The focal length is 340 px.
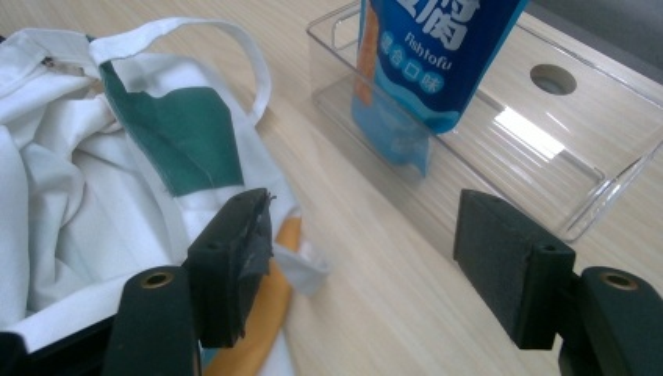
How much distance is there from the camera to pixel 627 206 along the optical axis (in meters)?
0.294

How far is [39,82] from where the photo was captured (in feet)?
0.944

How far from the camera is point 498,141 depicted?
0.328 meters

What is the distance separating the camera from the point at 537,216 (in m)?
0.288

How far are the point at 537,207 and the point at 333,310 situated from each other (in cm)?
19.6

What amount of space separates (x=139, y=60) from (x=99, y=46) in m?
0.056

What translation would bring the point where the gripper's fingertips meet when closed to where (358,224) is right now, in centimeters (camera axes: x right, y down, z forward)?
(1.4, 2.4, 17.0)

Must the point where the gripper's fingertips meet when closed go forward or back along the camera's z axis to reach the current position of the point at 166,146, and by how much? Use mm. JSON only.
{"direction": "forward", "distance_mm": 88}

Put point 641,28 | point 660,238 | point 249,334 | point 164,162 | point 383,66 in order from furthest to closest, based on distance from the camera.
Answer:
point 641,28 > point 660,238 > point 383,66 > point 249,334 > point 164,162

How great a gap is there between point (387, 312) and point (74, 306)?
19.5 cm

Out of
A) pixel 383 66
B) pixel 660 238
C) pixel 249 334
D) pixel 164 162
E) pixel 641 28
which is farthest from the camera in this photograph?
pixel 641 28

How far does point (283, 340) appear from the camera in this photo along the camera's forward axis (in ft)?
0.757

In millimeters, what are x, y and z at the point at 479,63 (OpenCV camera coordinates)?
(86, -72, 196)

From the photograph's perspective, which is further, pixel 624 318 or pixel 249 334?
pixel 249 334

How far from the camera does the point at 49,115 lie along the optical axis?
0.280m

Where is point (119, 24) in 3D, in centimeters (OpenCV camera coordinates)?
(-25.9, -20.1, 41.4)

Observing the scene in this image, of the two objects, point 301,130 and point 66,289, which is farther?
point 301,130

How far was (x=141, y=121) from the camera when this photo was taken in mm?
229

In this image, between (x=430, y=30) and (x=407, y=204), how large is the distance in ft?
0.465

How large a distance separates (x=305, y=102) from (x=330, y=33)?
7.6 centimetres

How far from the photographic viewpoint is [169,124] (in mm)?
233

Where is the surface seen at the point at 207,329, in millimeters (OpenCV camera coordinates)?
(-26, 30, 71)

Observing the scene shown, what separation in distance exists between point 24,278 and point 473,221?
26.1 cm

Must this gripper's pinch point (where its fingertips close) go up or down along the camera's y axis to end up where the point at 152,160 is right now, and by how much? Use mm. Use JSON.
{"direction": "up", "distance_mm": 21}

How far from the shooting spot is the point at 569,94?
36.1cm

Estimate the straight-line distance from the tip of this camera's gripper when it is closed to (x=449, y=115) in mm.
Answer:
151

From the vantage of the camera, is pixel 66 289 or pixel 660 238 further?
pixel 660 238
